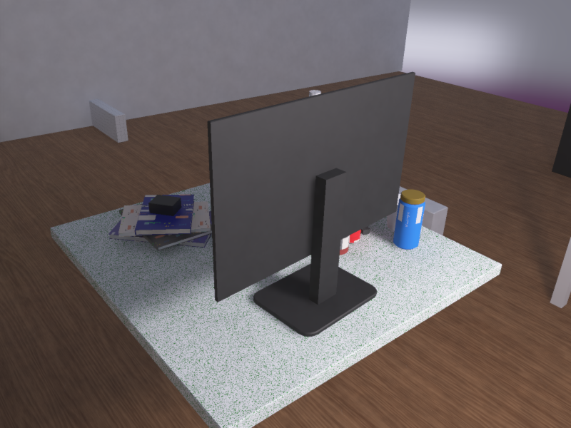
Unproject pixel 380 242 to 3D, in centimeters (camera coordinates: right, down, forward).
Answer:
(23.0, 6.9, 130.1)

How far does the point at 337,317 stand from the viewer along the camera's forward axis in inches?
40.33

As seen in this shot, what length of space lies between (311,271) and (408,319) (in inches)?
8.31

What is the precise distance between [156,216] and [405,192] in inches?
23.36

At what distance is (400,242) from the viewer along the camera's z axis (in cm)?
126.4

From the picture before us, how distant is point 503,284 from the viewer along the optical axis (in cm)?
252.6

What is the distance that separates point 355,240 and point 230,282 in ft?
1.56

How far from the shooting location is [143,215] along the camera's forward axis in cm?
129.3

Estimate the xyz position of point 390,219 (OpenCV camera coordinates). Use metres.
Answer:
(0.264, 0.014, 1.346)

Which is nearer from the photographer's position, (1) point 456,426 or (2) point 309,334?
(2) point 309,334

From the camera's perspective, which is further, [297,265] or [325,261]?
[297,265]

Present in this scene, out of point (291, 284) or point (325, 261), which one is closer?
point (325, 261)

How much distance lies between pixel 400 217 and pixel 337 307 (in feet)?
1.01

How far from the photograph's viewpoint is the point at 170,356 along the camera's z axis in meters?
0.93

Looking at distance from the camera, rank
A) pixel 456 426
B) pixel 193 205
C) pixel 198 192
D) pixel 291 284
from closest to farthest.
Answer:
pixel 291 284, pixel 193 205, pixel 198 192, pixel 456 426

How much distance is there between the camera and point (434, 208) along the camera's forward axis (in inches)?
104.53

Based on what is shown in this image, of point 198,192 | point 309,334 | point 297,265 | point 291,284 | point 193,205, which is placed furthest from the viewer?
point 198,192

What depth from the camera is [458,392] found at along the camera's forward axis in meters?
1.92

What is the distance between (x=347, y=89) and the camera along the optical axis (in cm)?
92.6

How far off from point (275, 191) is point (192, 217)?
480 millimetres

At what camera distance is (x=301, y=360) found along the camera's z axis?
3.054 feet

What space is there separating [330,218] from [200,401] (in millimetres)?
385

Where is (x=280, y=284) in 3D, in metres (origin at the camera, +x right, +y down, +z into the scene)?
(-0.010, 0.147, 1.115)
